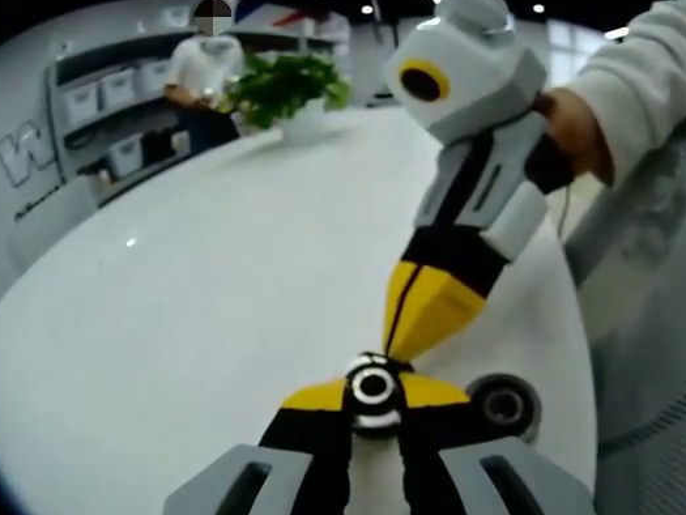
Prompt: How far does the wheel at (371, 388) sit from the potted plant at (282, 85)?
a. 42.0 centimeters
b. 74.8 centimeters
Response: b.

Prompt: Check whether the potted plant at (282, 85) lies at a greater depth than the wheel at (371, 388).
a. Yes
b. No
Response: a.

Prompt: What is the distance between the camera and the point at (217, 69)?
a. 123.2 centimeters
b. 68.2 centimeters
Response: a.

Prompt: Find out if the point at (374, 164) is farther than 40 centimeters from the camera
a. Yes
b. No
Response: a.

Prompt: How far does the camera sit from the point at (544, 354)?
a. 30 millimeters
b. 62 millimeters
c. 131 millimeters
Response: c.

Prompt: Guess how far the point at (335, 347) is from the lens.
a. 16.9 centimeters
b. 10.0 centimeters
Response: a.

